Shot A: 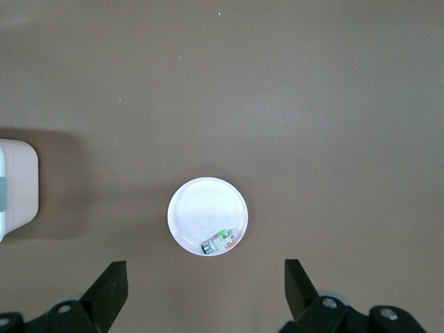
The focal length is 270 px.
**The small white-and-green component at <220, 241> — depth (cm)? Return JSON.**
{"result_cm": 60.0}

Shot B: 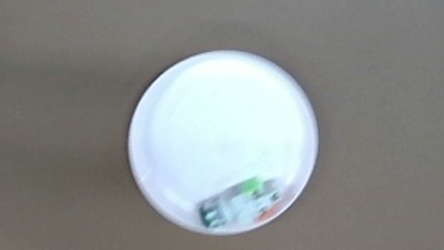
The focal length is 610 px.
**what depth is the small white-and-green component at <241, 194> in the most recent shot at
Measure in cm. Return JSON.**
{"result_cm": 60.3}

